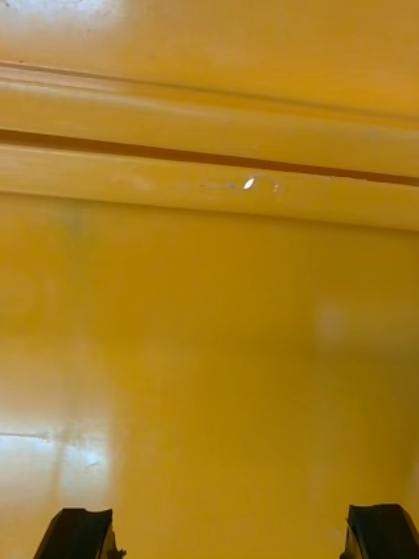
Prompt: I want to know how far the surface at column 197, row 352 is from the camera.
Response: 25.7 centimeters

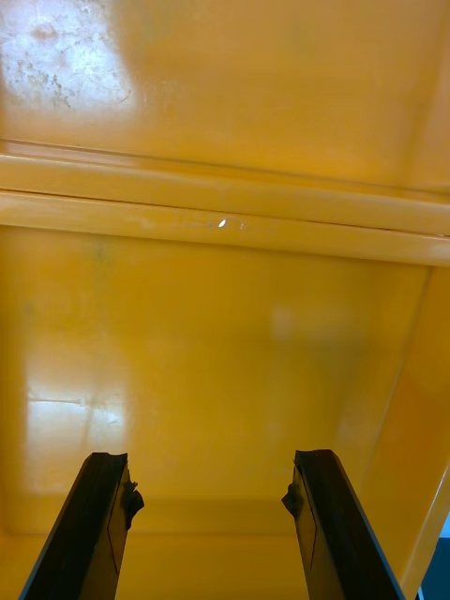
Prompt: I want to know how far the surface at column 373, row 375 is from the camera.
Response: 28.0 centimeters

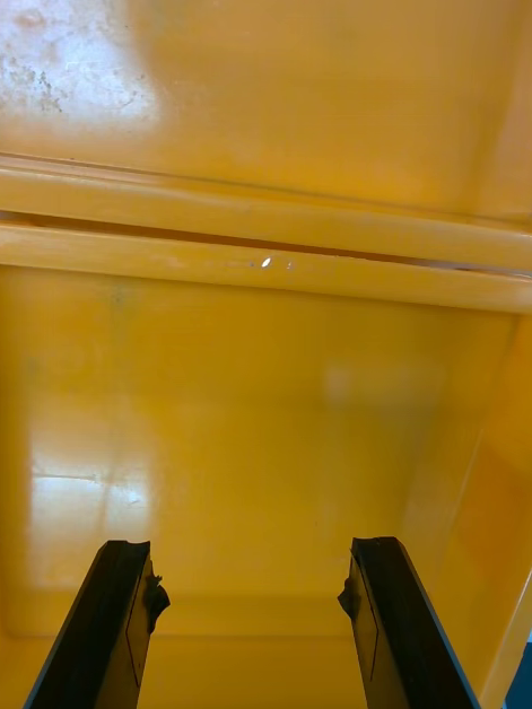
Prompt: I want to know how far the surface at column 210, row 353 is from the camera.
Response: 24.5 centimeters

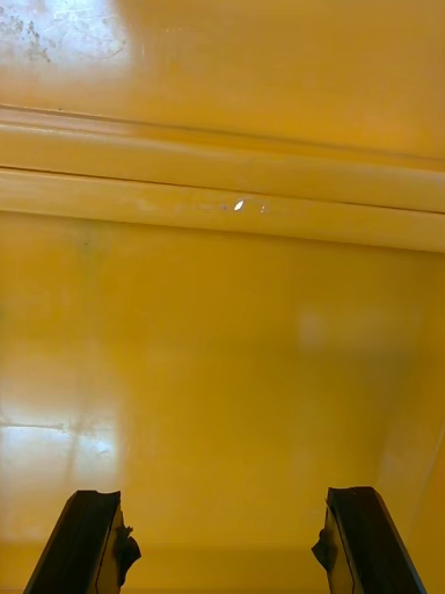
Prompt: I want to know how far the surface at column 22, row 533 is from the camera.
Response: 29.6 centimeters

